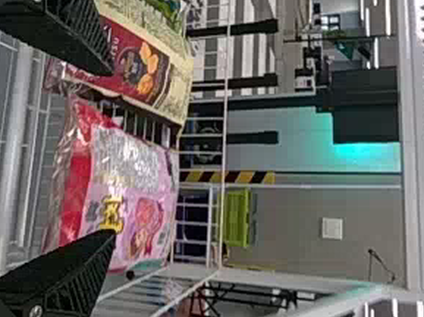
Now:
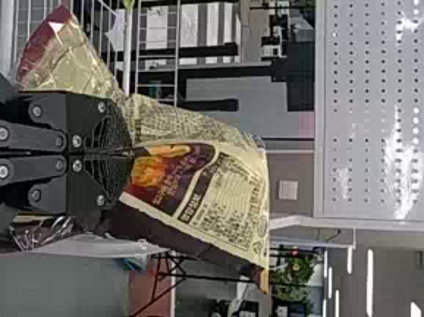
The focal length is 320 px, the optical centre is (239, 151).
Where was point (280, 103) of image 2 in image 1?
[326, 135]
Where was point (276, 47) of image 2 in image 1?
[310, 78]
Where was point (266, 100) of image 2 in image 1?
[309, 132]
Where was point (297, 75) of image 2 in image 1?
[344, 105]
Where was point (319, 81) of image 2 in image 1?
[406, 110]
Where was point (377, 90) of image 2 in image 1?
out of view
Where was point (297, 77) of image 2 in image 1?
[344, 107]
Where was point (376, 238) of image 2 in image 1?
out of view
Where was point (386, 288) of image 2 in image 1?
out of view
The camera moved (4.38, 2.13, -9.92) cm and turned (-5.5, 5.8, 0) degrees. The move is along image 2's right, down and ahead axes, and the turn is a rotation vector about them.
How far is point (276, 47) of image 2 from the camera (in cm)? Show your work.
Match in image 1: (310, 78)
Lens distortion: small
Corrected for the turn = (310, 78) rotated by (5.5, -5.8, 0) degrees = (278, 46)
Shift in x = 278 − 276 = 2 px, too small to triangulate
Depth ≈ 882.0 cm
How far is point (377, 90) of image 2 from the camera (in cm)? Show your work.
Match in image 1: out of view, so can't triangulate
Depth ≈ 50.2 cm
